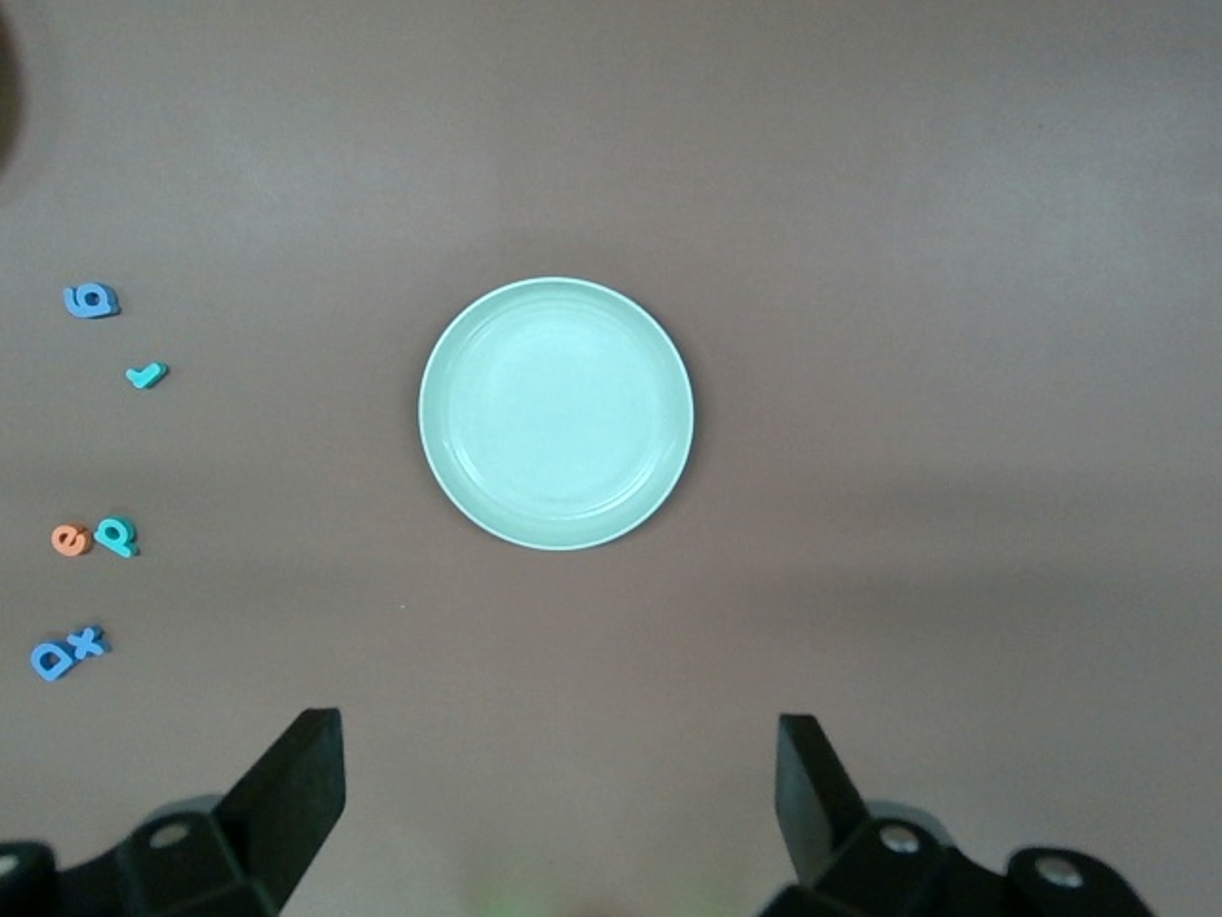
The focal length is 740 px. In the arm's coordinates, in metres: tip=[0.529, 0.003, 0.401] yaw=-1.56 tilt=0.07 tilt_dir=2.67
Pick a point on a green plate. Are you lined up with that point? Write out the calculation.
Green plate: pixel (554, 411)
Spot straight below the gripper: (614, 444)
Gap right in the picture ≈ -0.044 m
Gap up in the picture ≈ 0.025 m
Picture right, in the arm's axes = (cos(yaw), sin(yaw)) = (cos(-1.56), sin(-1.56)) = (0.011, -1.000)
Picture up, in the arm's axes = (-sin(yaw), cos(yaw)) = (1.000, 0.011)
Move = gap right · picture right + gap up · picture up = -0.044 · (0.011, -1.000) + 0.025 · (1.000, 0.011) = (0.025, 0.044) m
Goal = tip + move = (0.529, 0.003) + (0.025, 0.044) = (0.554, 0.047) m
Distance to move = √(0.025² + 0.044²) = 0.051 m
Lined up (within 0.02 m)? 0.051 ≥ 0.02, so no
